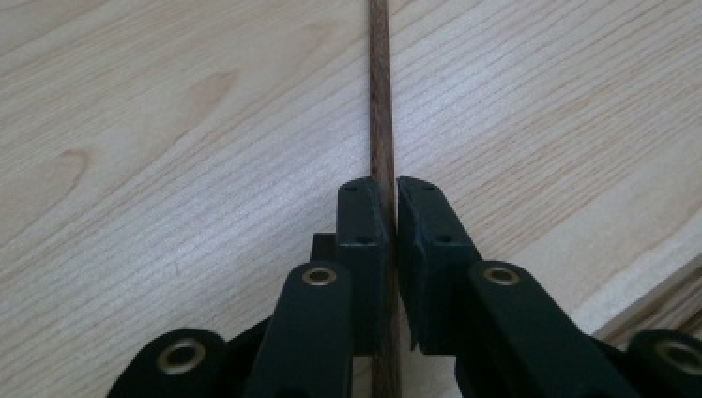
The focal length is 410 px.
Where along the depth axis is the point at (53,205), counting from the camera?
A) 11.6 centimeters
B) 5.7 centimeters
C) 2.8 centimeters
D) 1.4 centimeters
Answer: A) 11.6 centimeters
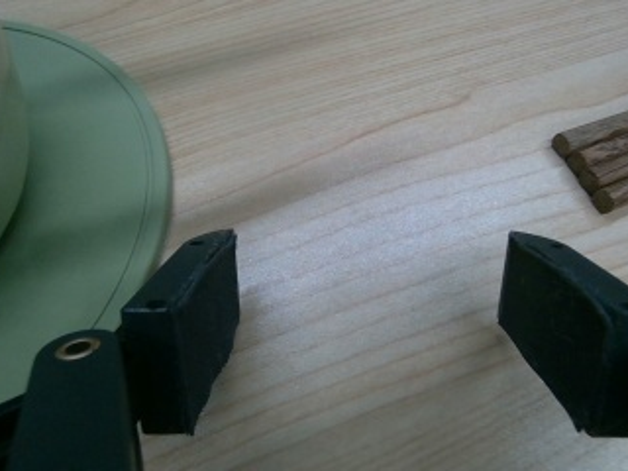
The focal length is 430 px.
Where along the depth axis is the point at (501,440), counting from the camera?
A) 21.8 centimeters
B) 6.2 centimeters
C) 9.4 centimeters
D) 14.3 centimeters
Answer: C) 9.4 centimeters
